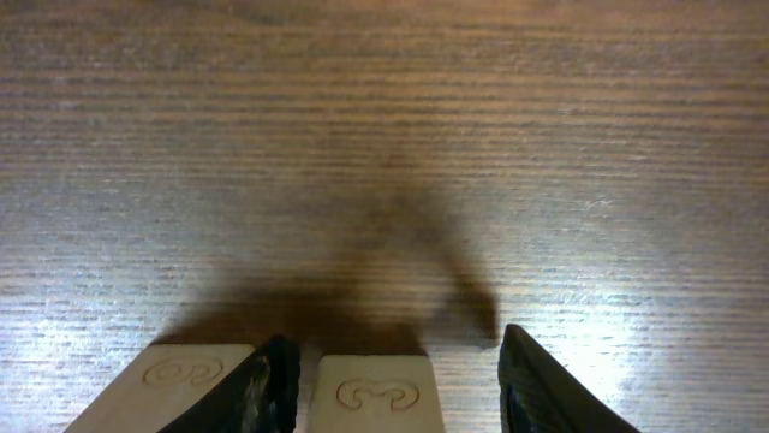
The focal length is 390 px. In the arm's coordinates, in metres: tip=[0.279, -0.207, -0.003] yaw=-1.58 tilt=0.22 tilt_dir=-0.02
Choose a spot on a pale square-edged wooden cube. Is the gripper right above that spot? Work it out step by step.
Pale square-edged wooden cube: pixel (374, 395)
Where the gripper would land: (381, 355)
Error right in the picture ~ -0.001 m
Error up in the picture ~ -0.002 m
Picture right, in the arm's axes = (cos(yaw), sin(yaw)) = (cos(-1.58), sin(-1.58)) = (-0.009, -1.000)
Picture up, in the arm's axes = (-sin(yaw), cos(yaw)) = (1.000, -0.009)
Move = error right * picture right + error up * picture up = -0.001 * (-0.009, -1.000) + (-0.002) * (1.000, -0.009) = (-0.002, 0.001) m
New position = tip + move = (0.279, -0.207) + (-0.002, 0.001) = (0.277, -0.206) m
Distance to move = sqrt((-0.002)**2 + 0.001**2) = 0.002 m
Lined up (within 0.02 m)? 0.002 < 0.02, so yes
